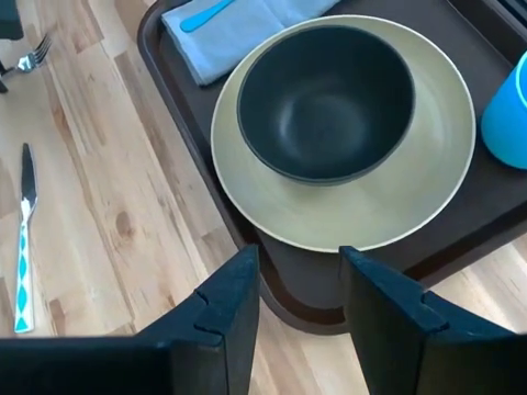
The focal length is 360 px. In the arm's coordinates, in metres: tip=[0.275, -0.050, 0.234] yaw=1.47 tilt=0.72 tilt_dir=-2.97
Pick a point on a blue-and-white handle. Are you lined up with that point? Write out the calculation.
Blue-and-white handle: at (23, 301)
Spot straight below the gripper: (343, 301)
Offset right in the image ≈ -0.350 m
Offset up in the image ≈ 0.003 m
Image right, in the arm's axes = (cos(yaw), sin(yaw)) = (cos(1.47), sin(1.47)) = (0.101, 0.995)
Image up, in the arm's axes = (-sin(yaw), cos(yaw)) = (-0.995, 0.101)
Move = offset right · image right + offset up · image up = -0.350 · (0.101, 0.995) + 0.003 · (-0.995, 0.101) = (-0.038, -0.348) m
Target = tip + move = (0.275, -0.050) + (-0.038, -0.348) = (0.237, -0.398) m
Length of the move = √((-0.038)² + (-0.348)²) = 0.350 m
Lined up (within 0.02 m)? 0.350 ≥ 0.02, so no
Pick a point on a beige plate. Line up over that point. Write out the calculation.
Beige plate: at (362, 213)
Spot straight below the gripper: (343, 301)
Offset right in the image ≈ 0.024 m
Offset up in the image ≈ 0.082 m
Image right, in the arm's axes = (cos(yaw), sin(yaw)) = (cos(1.47), sin(1.47)) = (0.101, 0.995)
Image up, in the arm's axes = (-sin(yaw), cos(yaw)) = (-0.995, 0.101)
Move = offset right · image right + offset up · image up = 0.024 · (0.101, 0.995) + 0.082 · (-0.995, 0.101) = (-0.079, 0.032) m
Target = tip + move = (0.275, -0.050) + (-0.079, 0.032) = (0.196, -0.018) m
Length of the move = √((-0.079)² + 0.032²) = 0.085 m
Lined up before moving (within 0.02 m)? 0.085 ≥ 0.02, so no
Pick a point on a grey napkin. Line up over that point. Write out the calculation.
Grey napkin: at (213, 47)
Spot straight below the gripper: (343, 301)
Offset right in the image ≈ -0.132 m
Offset up in the image ≈ 0.293 m
Image right, in the arm's axes = (cos(yaw), sin(yaw)) = (cos(1.47), sin(1.47)) = (0.101, 0.995)
Image up, in the arm's axes = (-sin(yaw), cos(yaw)) = (-0.995, 0.101)
Move = offset right · image right + offset up · image up = -0.132 · (0.101, 0.995) + 0.293 · (-0.995, 0.101) = (-0.305, -0.102) m
Target = tip + move = (0.275, -0.050) + (-0.305, -0.102) = (-0.030, -0.152) m
Length of the move = √((-0.305)² + (-0.102)²) = 0.322 m
Lined up before moving (within 0.02 m)? 0.322 ≥ 0.02, so no
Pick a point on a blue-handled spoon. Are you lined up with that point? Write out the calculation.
Blue-handled spoon: at (199, 20)
Spot straight below the gripper: (343, 301)
Offset right in the image ≈ -0.152 m
Offset up in the image ≈ 0.336 m
Image right, in the arm's axes = (cos(yaw), sin(yaw)) = (cos(1.47), sin(1.47)) = (0.101, 0.995)
Image up, in the arm's axes = (-sin(yaw), cos(yaw)) = (-0.995, 0.101)
Move = offset right · image right + offset up · image up = -0.152 · (0.101, 0.995) + 0.336 · (-0.995, 0.101) = (-0.350, -0.117) m
Target = tip + move = (0.275, -0.050) + (-0.350, -0.117) = (-0.075, -0.167) m
Length of the move = √((-0.350)² + (-0.117)²) = 0.369 m
Lined up (within 0.02 m)? 0.369 ≥ 0.02, so no
